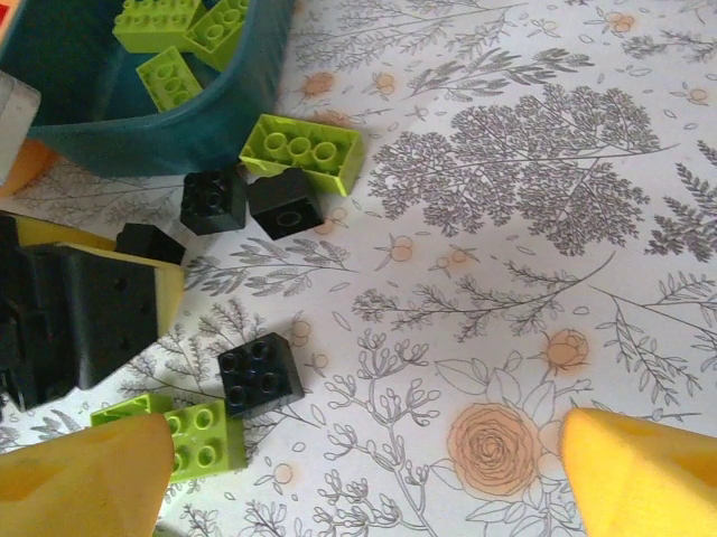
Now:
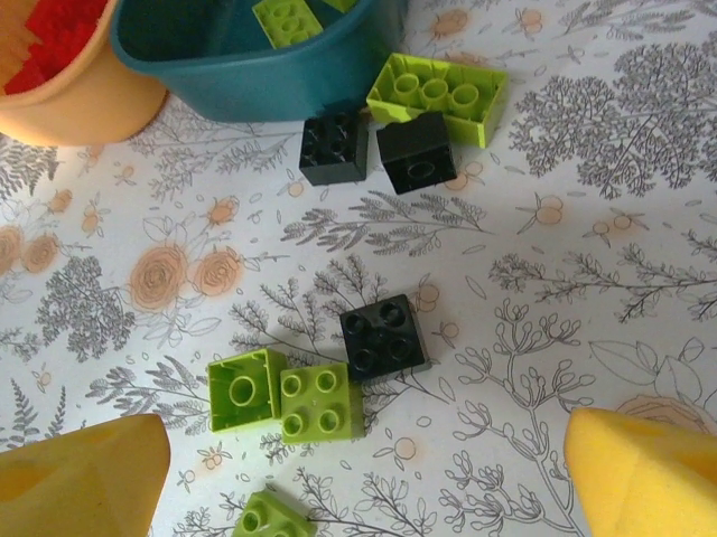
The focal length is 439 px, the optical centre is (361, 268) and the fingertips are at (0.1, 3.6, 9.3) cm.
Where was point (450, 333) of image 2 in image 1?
[321, 364]
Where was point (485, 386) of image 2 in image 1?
[350, 409]
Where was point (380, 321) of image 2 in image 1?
[252, 359]
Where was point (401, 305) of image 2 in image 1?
[271, 342]
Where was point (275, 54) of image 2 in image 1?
[157, 115]
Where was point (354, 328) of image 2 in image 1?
[229, 366]
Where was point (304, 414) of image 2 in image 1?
[184, 452]
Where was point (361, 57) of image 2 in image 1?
[234, 117]
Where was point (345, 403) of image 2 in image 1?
[222, 437]
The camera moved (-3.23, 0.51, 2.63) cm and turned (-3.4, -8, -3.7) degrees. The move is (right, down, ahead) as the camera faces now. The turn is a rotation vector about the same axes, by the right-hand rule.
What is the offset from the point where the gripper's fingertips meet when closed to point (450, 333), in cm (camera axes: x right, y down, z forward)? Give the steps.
Match in image 1: (321, 364)
Lens distortion: small
Corrected for the turn = (321, 364) rotated by (3.4, 8, 3.7) degrees = (377, 336)
Parallax in x = 377 - 450 = -73 px
Pixels from centre = 377 - 361 = 16 px
Depth = (focal length · move right - pixels from centre · move ahead) / parallax = (439 · (-3.23) - 16 · 2.63) / (-73) = (-1417.97 - 42.08) / (-73) = -1460.05 / (-73) = 20.0 cm
Right of the camera = (x - centre x) · depth / focal length = (450 - 361) · 20.0 / 439 = 4.1 cm
Down from the camera = (y - centre y) · depth / focal length = (333 - 268) · 20.0 / 439 = 3.0 cm
From the fingertips = (right, down, depth) - fingertips = (4.1, 3.0, 20.0) - (0.1, 3.6, 9.3) = (4.0, -0.6, 10.7) cm
Would the fingertips close on that exact spot? no
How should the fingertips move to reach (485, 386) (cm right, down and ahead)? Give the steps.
Match in image 1: (350, 409)
Lens distortion: small
Corrected for the turn = (350, 409) rotated by (3.4, 8, 3.7) degrees = (403, 382)
Parallax in x = 403 - 485 = -82 px
Pixels from centre = 403 - 361 = 42 px
Depth = (focal length · move right - pixels from centre · move ahead) / parallax = (439 · (-3.23) - 42 · 2.63) / (-82) = (-1417.97 - 110.46) / (-82) = -1528.43 / (-82) = 18.6 cm
Right of the camera = (x - centre x) · depth / focal length = (485 - 361) · 18.6 / 439 = 5.3 cm
Down from the camera = (y - centre y) · depth / focal length = (386 - 268) · 18.6 / 439 = 5.0 cm
From the fingertips = (right, down, depth) - fingertips = (5.3, 5.0, 18.6) - (0.1, 3.6, 9.3) = (5.2, 1.4, 9.3) cm
Would the fingertips close on that exact spot? no
